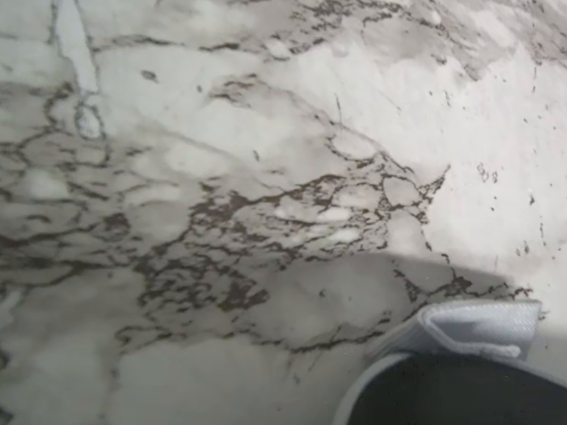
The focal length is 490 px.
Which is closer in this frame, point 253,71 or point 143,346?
point 143,346

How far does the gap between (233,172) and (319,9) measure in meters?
0.053

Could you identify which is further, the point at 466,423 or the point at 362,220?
the point at 362,220

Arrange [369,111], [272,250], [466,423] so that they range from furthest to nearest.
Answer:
[369,111] → [272,250] → [466,423]

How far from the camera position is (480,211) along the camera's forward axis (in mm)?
147

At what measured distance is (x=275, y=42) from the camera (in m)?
0.127

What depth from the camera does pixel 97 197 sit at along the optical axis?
0.335 ft

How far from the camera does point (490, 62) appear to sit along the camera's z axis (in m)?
0.168

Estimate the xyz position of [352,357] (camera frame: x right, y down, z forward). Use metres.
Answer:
(0.017, 0.032, 0.116)

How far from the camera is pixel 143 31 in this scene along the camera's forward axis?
0.373ft

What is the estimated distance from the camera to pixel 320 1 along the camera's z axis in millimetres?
137

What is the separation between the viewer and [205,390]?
0.333ft

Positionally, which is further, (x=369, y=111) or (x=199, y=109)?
(x=369, y=111)

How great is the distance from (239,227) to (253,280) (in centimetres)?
1.1

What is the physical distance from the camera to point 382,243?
0.417 ft

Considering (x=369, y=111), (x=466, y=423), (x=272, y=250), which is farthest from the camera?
(x=369, y=111)

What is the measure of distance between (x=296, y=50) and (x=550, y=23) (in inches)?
5.37

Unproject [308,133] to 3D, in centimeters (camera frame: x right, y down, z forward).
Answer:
(0.7, -1.8, 12.5)

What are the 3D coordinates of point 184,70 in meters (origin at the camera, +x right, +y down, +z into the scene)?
(-0.020, -0.029, 0.115)

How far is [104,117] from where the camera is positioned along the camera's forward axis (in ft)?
0.348

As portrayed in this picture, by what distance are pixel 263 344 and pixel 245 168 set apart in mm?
36

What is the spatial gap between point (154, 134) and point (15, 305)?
0.120 ft
